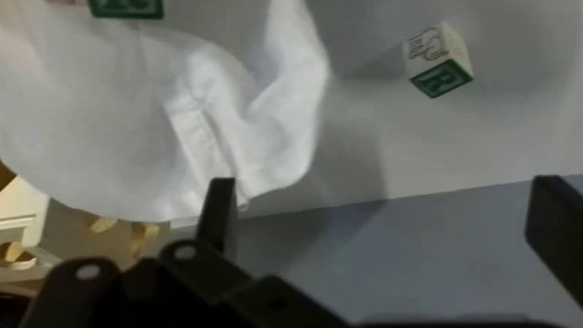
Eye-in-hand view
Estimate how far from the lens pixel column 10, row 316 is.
13.3 inches.
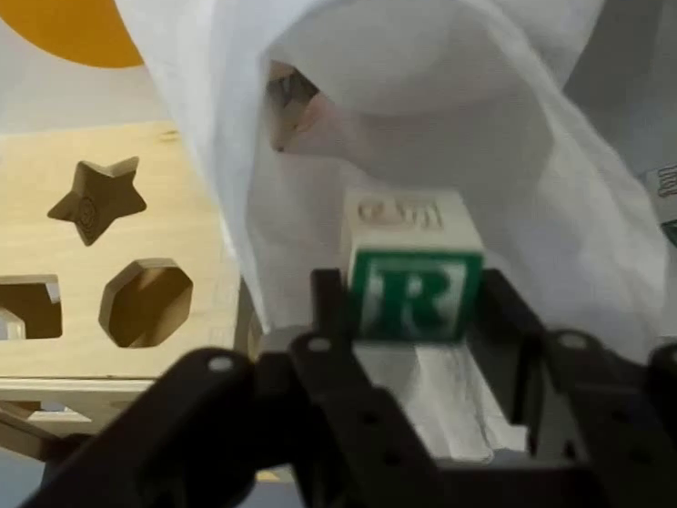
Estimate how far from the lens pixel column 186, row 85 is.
7.5 inches.
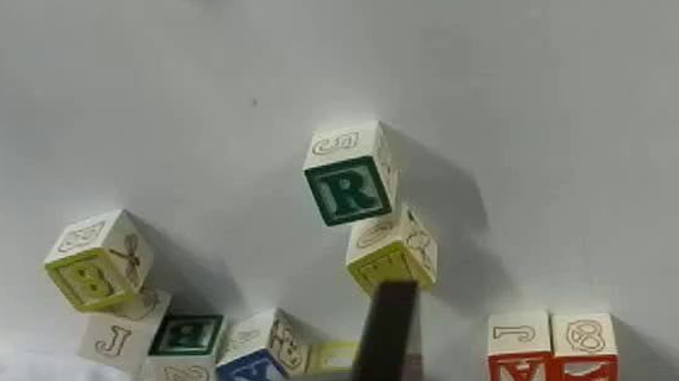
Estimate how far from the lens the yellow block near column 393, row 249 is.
15.4 inches.
